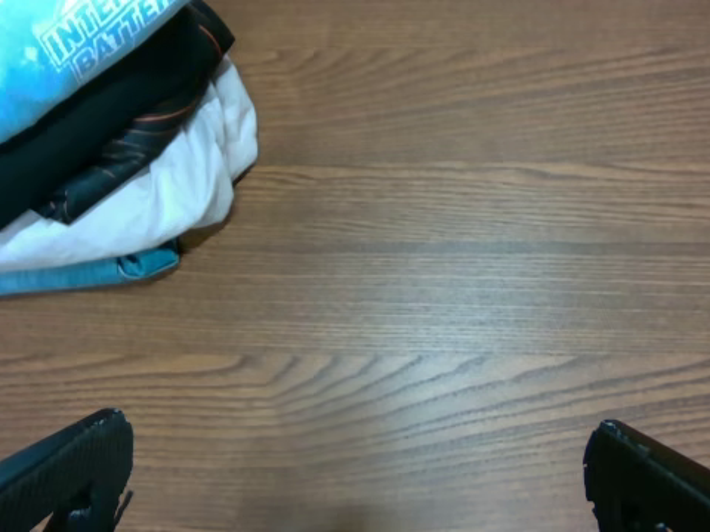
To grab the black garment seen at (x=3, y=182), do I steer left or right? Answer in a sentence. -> Relative to my fingers, the black garment seen at (x=3, y=182) is on my left.
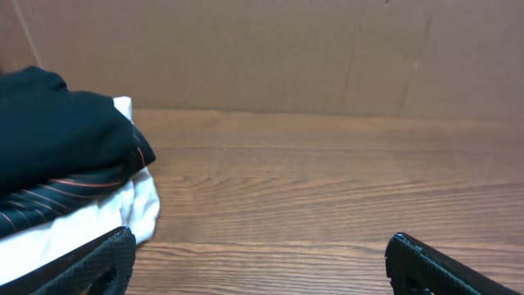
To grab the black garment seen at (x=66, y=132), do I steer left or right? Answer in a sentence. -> Relative to my fingers, the black garment seen at (x=66, y=132) is on my left.
